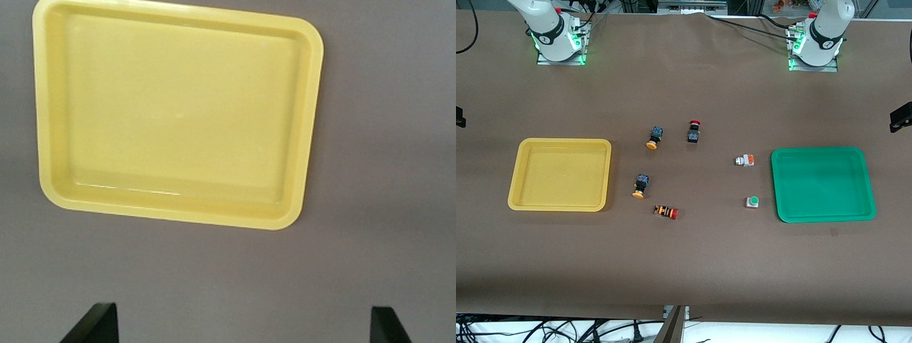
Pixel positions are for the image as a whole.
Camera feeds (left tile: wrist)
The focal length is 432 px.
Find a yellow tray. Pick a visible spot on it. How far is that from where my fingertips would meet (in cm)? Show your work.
Where the fingertips would meet: at (249, 315), depth: about 16.4 cm
Yellow tray: at (176, 123), depth: about 54.6 cm
Ahead = object depth - fingertip depth = 54.6 - 16.4 = 38.2 cm
Right of the fingertips: about -11.8 cm
Down from the fingertips: about -10.4 cm
Straight-line distance = sqrt(ahead^2 + right^2 + down^2) = sqrt(38.2^2 + (-11.8)^2 + (-10.4)^2) = 41.3 cm
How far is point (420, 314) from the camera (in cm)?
62.7
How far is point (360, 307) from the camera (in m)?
0.623
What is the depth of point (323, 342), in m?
0.640
